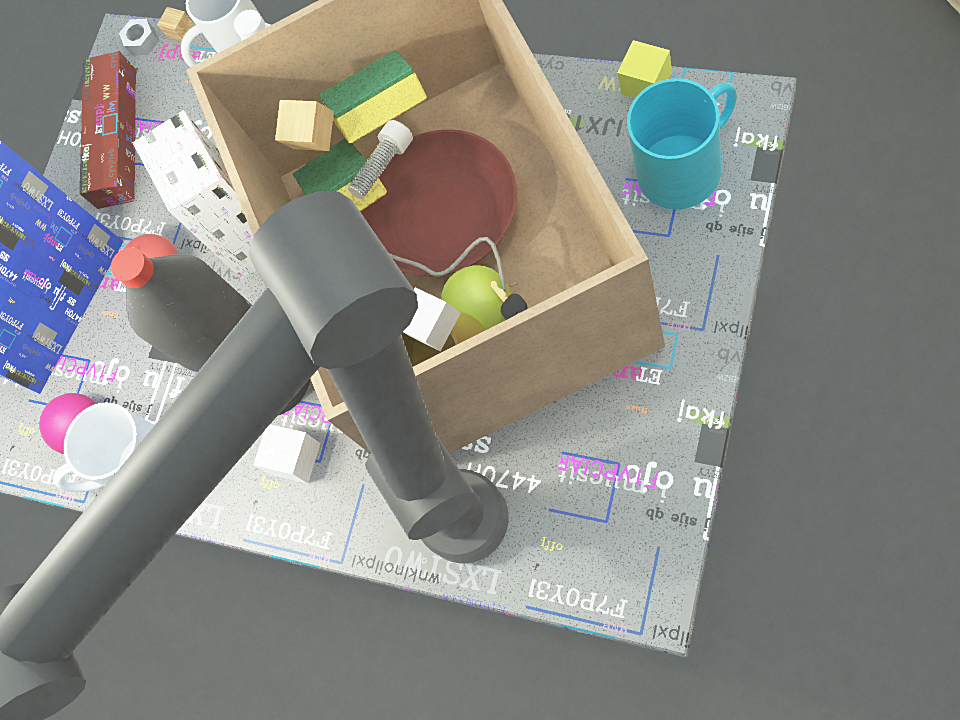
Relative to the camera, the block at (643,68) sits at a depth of 1.194 metres.
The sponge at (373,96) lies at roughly 1.123 metres from the camera.
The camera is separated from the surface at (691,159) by 1.084 metres.
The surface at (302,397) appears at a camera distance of 1.202 metres.
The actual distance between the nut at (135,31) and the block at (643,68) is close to 0.647 metres.
